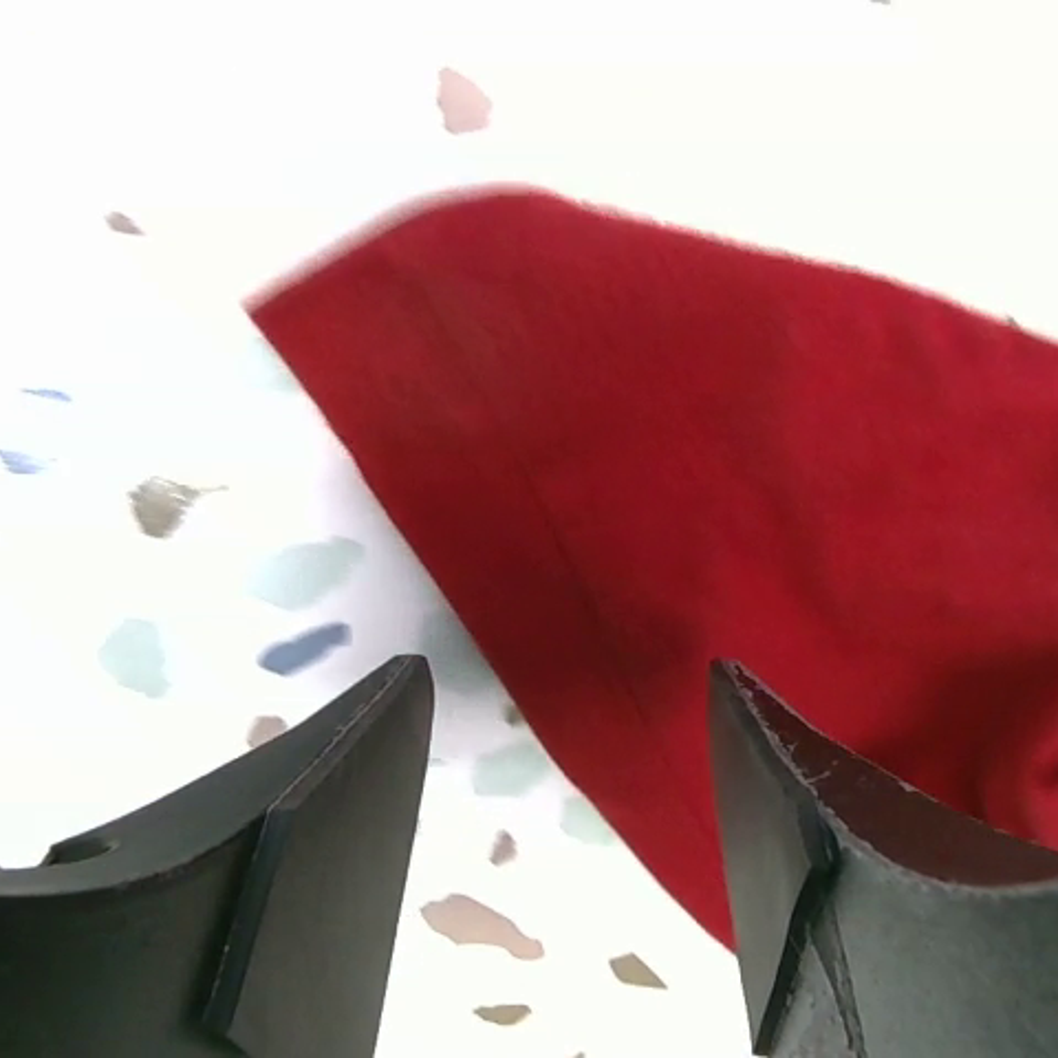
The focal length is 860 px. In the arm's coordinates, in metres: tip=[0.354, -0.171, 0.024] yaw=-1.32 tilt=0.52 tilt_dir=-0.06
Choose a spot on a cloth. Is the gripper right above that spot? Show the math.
Cloth: at (660, 450)
Where the gripper would land: (558, 649)
Offset right in the image ≈ 0.018 m
Offset up in the image ≈ 0.037 m
Image right, in the arm's axes = (cos(yaw), sin(yaw)) = (cos(-1.32), sin(-1.32)) = (0.248, -0.969)
Image up, in the arm's axes = (-sin(yaw), cos(yaw)) = (0.969, 0.248)
Move = offset right · image right + offset up · image up = 0.018 · (0.248, -0.969) + 0.037 · (0.969, 0.248) = (0.040, -0.008) m
Goal = tip + move = (0.354, -0.171) + (0.040, -0.008) = (0.394, -0.179) m
Distance to move = √(0.040² + (-0.008)²) = 0.041 m
Lined up (within 0.02 m)? 0.041 ≥ 0.02, so no
